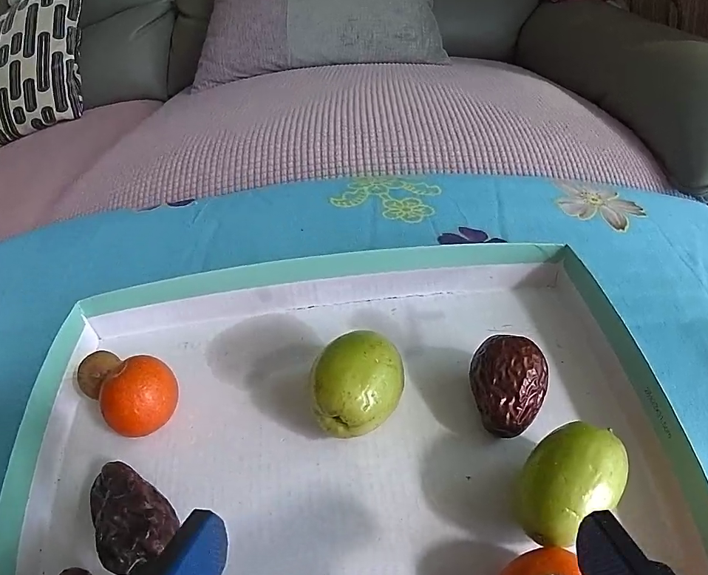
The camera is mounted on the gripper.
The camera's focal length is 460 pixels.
**Question:** What's the distance to the surface at (x=506, y=432) from the camera position? A rough figure will do.
**Answer:** 17 centimeters

**Question:** How far back is the surface at (x=77, y=108) relative to the small brown fruit @ (x=96, y=373), as seen by the camera? A rough figure will do.
**Answer:** 52 centimeters

**Question:** Depth ordering question: the surface at (x=184, y=63) in front of the surface at (x=525, y=165) relative to the camera? Write 1 for yes and 0 for no.
**Answer:** 0

**Question:** Which of the surface at (x=154, y=159) or the surface at (x=703, y=518) is the shorter distance from the camera?
**Answer:** the surface at (x=703, y=518)

